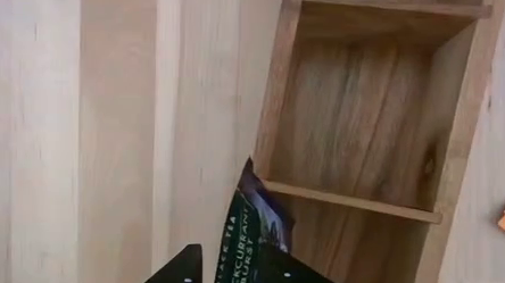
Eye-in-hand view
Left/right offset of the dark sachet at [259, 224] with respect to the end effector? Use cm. right: 1.4 cm
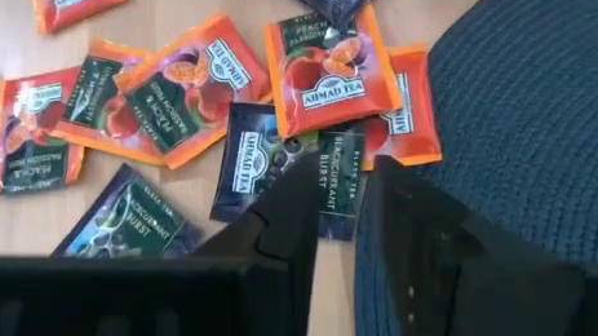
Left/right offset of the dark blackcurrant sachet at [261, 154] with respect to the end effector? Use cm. left: 3.4 cm
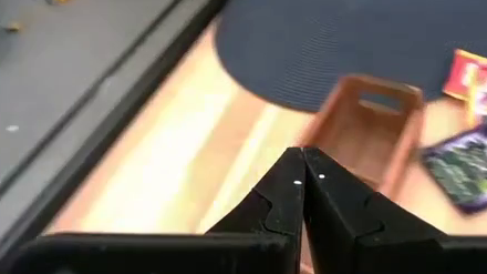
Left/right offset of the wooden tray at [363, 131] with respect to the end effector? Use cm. right: 7.7 cm
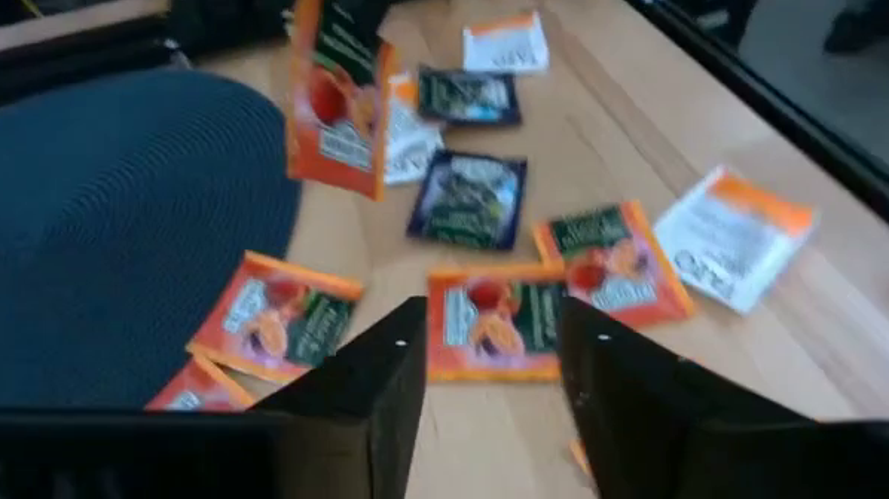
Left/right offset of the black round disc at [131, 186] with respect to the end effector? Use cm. left: 24.1 cm
